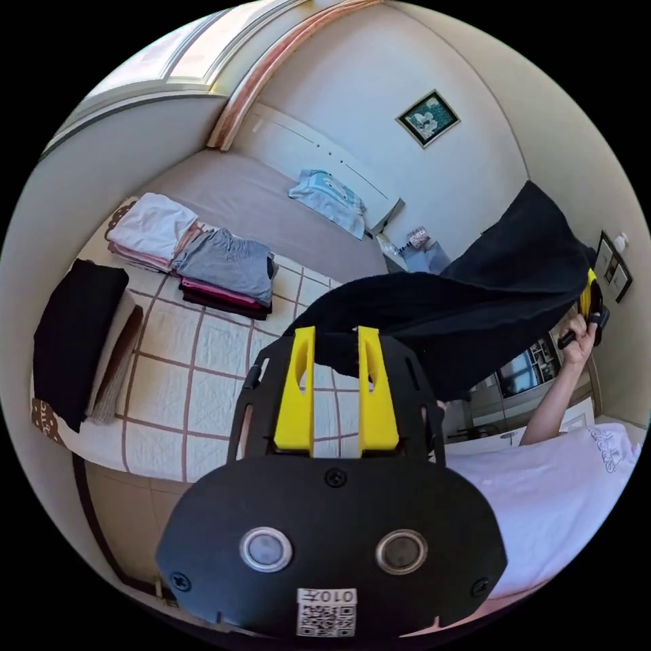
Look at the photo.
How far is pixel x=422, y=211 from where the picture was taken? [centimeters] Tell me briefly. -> Pixel x=422, y=211 has a depth from the camera of 191.8 cm.
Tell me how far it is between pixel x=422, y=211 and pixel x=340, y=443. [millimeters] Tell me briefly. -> The distance from pixel x=422, y=211 to pixel x=340, y=443 is 2561 mm.
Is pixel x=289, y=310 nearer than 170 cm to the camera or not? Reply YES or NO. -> YES.
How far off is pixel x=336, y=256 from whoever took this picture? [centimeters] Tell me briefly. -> Pixel x=336, y=256 is at a depth of 124.0 cm.
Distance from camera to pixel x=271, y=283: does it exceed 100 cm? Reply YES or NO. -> NO.
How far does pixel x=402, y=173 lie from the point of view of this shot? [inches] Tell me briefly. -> The camera is separated from pixel x=402, y=173 by 60.3 in.
